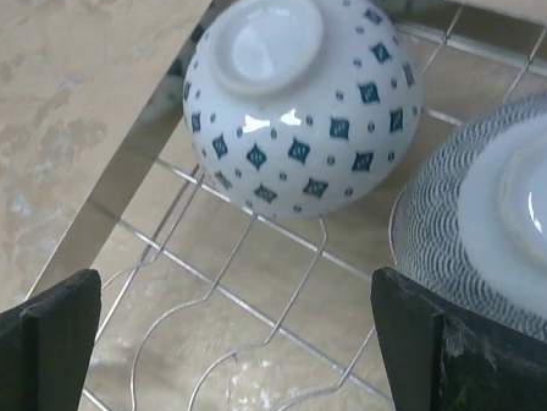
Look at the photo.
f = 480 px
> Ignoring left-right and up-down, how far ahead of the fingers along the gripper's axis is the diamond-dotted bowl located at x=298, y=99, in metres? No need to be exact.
Estimated 0.08 metres.
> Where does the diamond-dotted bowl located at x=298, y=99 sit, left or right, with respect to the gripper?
The answer is right.
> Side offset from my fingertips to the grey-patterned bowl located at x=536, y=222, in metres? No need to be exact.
0.10 metres right to line up with the grey-patterned bowl located at x=536, y=222.
